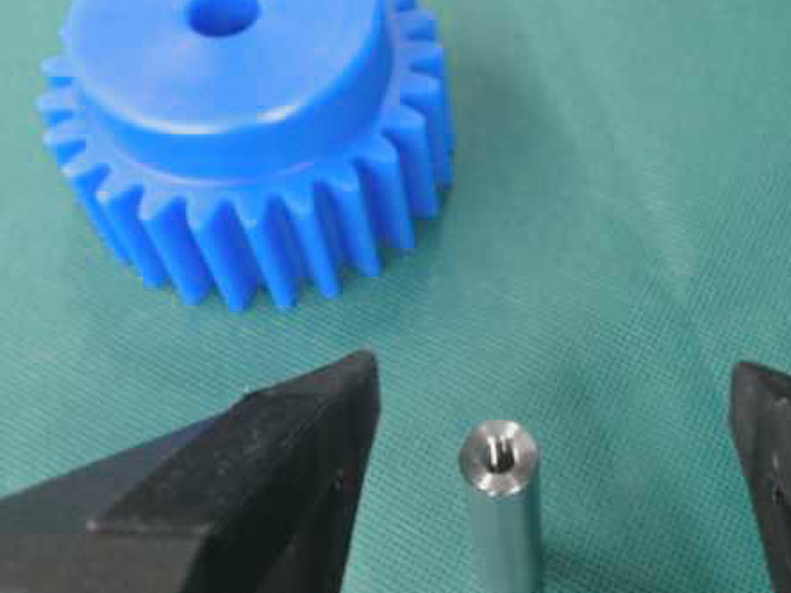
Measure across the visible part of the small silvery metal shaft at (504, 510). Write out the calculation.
Physical size ≈ 1.1 cm
Opposite edges: (470, 510), (540, 510)
Size in the image = 540 - 470 = 70 px
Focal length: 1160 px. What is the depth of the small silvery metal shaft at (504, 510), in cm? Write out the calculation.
Distance = focal length · physical size / size in the image = 1160 · 1.1 / 70 = 18.2 cm
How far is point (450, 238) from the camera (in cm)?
24.5
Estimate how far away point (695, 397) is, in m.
0.23
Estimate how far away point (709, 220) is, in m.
0.25
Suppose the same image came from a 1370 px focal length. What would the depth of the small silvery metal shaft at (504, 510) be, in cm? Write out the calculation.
Distance = focal length · physical size / size in the image = 1370 · 1.1 / 70 = 21.5 cm
